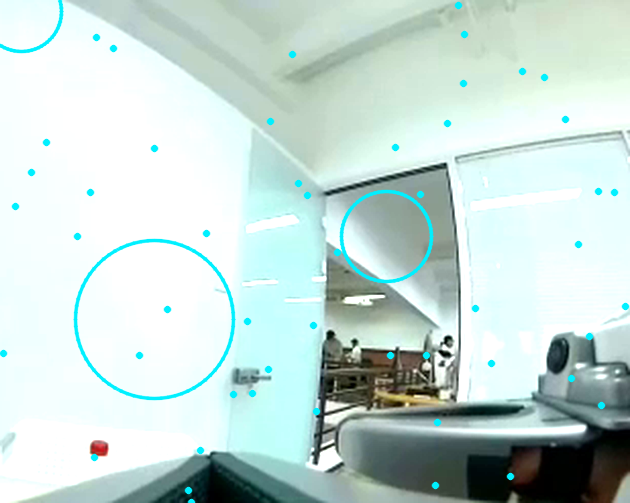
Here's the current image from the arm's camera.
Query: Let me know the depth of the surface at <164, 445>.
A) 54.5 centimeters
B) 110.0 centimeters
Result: A) 54.5 centimeters
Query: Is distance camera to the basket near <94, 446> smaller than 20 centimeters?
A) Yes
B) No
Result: B) No
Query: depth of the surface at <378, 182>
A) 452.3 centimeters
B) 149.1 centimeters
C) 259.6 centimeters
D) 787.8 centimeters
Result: C) 259.6 centimeters
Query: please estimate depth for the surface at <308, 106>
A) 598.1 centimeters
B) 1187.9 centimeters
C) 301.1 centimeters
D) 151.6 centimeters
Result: C) 301.1 centimeters
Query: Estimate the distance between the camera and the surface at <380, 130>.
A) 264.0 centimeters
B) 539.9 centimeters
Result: A) 264.0 centimeters
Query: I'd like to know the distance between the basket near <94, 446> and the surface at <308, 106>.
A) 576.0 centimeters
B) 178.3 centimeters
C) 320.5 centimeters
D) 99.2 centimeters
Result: C) 320.5 centimeters
